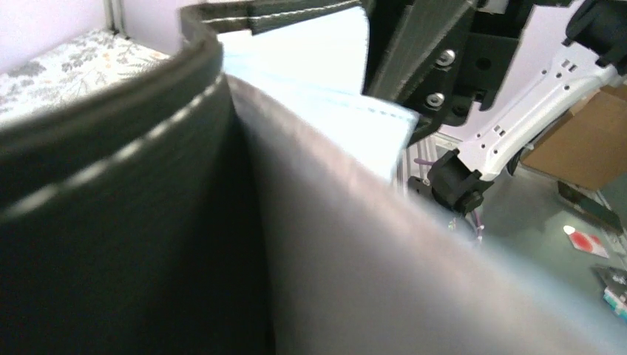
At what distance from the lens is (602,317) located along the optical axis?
21.86 inches

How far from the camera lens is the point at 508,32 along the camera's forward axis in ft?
0.44

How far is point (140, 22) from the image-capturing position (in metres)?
0.75

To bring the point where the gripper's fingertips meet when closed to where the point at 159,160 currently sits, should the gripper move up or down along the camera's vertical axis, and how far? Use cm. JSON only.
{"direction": "up", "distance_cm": 3.7}

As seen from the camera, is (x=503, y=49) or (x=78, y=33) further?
(x=78, y=33)

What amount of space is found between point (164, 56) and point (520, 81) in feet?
2.61

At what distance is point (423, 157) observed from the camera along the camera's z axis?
72.7cm

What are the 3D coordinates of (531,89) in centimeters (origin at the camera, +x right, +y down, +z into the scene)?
(28.6, -11.5, 41.7)

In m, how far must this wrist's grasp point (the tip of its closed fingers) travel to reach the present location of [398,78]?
0.08

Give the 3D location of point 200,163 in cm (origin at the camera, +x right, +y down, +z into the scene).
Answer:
(-2.1, -0.2, 6.0)

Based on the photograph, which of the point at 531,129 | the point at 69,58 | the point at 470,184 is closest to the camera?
the point at 531,129

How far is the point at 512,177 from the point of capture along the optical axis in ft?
2.56

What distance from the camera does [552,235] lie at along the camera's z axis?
26.49 inches

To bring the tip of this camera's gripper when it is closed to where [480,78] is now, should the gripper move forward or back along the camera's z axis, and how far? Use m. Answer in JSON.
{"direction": "forward", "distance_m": 0.052}

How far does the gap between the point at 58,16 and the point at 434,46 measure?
77.3 cm

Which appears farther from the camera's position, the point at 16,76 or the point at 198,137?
the point at 16,76

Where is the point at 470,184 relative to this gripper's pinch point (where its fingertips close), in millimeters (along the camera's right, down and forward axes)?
(227, -23, 373)

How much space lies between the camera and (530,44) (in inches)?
25.77

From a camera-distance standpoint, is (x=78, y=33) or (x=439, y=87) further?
(x=78, y=33)

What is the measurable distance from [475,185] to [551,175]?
0.54m

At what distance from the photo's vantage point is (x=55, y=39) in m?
0.62

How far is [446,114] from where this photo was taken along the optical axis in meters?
0.15

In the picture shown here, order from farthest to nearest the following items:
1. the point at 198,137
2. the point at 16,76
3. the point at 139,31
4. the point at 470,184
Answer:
the point at 139,31, the point at 16,76, the point at 470,184, the point at 198,137

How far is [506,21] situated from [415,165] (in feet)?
1.92

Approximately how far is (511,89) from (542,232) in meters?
0.32

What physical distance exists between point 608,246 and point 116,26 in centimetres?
123.1

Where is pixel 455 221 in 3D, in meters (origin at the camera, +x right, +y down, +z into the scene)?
(0.256, 0.082, 0.582)
